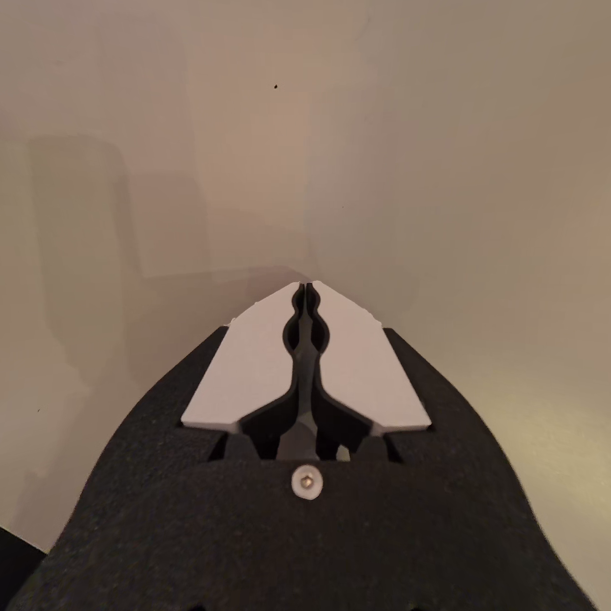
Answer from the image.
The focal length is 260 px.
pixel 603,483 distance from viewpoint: 13.1 centimetres
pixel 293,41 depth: 15.1 centimetres
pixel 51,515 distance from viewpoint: 15.3 centimetres
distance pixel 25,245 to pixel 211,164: 12.7 centimetres
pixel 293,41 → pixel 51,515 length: 31.6 centimetres
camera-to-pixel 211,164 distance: 15.3 centimetres
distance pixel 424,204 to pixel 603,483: 17.1 centimetres
